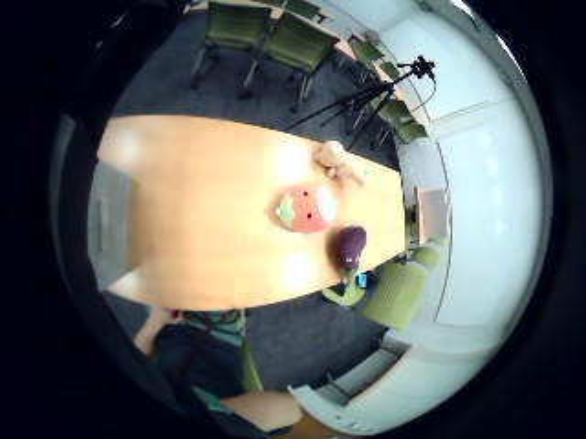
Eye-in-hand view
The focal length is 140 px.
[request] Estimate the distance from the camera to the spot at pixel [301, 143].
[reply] 350 mm
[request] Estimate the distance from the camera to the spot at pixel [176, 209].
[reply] 213 mm
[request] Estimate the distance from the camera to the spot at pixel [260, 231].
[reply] 291 mm
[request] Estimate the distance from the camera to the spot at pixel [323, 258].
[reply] 360 mm
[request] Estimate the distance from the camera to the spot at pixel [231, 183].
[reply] 268 mm
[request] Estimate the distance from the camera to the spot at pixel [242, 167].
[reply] 280 mm
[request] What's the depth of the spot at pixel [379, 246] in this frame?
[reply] 498 mm
